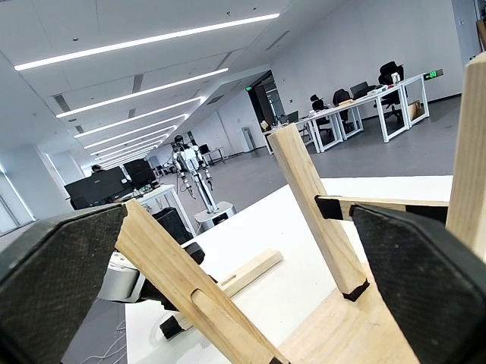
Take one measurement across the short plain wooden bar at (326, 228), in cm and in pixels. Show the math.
Real size ≈ 21.2 cm
Edges: (280, 130), (355, 289)
Size in the image = √((355 - 280)² + (289 - 130)²) = 176 px
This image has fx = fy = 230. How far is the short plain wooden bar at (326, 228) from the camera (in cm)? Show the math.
Distance = focal length × real size / size in the image = 230 × 21.2 / 176 = 27.7 cm
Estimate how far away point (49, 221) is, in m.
0.07
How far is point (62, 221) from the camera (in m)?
0.07
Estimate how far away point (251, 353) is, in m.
0.16
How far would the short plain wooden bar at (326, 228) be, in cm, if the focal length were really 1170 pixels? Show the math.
Distance = focal length × real size / size in the image = 1170 × 21.2 / 176 = 140.9 cm
